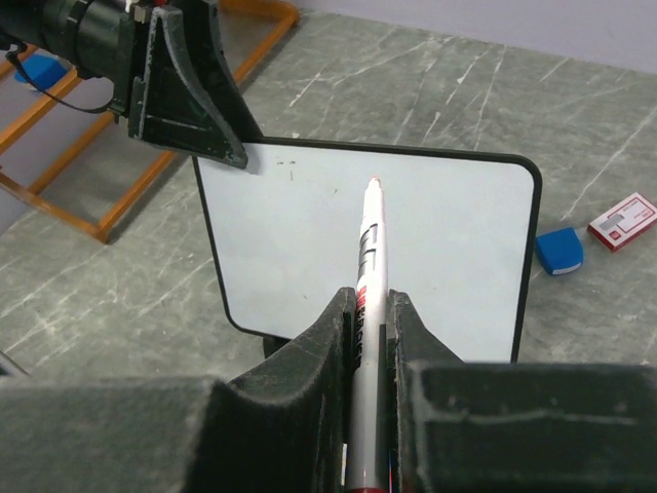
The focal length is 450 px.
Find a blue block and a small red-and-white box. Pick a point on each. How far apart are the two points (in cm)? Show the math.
Blue block: pixel (559, 245), depth ≈ 46.3 cm
Small red-and-white box: pixel (623, 223), depth ≈ 47.1 cm
Difference in the image plane ≈ 7.5 cm
Depth difference = 47.1 - 46.3 = 0.8 cm
Distance = sqrt(difference in the image plane^2 + depth difference^2) = sqrt(7.5^2 + 0.8^2) = 7.5 cm
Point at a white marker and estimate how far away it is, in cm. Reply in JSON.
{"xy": [369, 441], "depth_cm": 9.8}
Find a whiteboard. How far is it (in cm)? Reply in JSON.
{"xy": [463, 195], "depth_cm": 32.8}
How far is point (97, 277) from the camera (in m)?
0.576
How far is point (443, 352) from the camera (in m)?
0.090
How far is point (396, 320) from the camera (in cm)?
11.2
